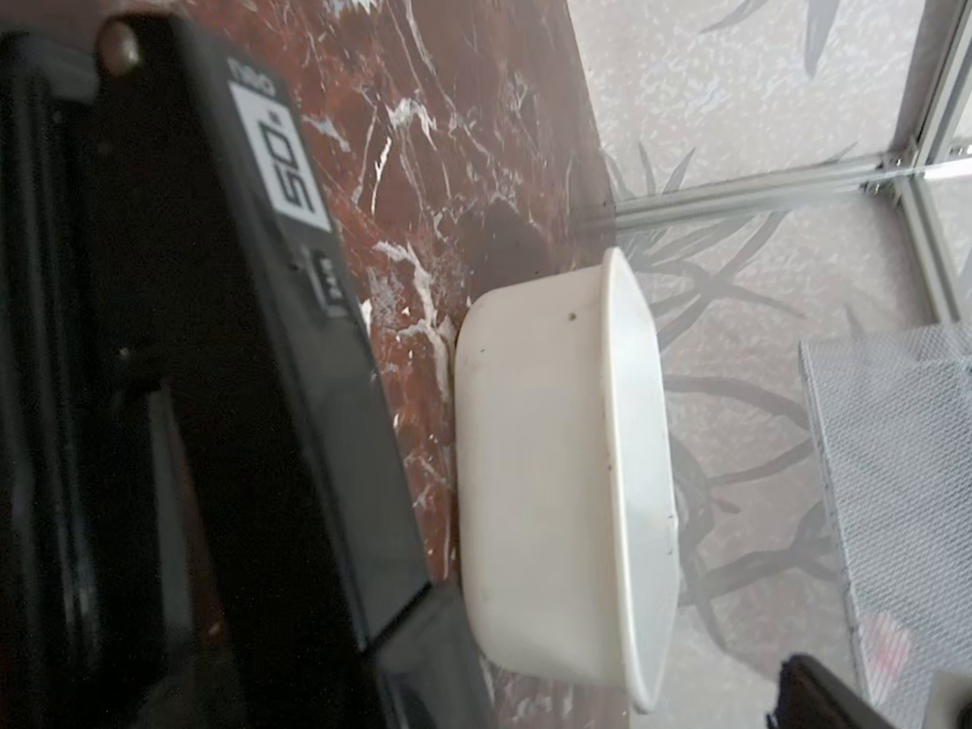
### how much do i slide the jaws over and up or down so they're lined up on the black stapler at (x=197, y=376)
Round it. Reply in plain English.
The end effector points straight at the black stapler at (x=197, y=376) after shifting 1 inch left and 2 inches up.

### How far off is the black stapler at (x=197, y=376) from whoever took this picture? Round it. Reply in plain English.
Looking through the camera, the black stapler at (x=197, y=376) is about 3 inches away.

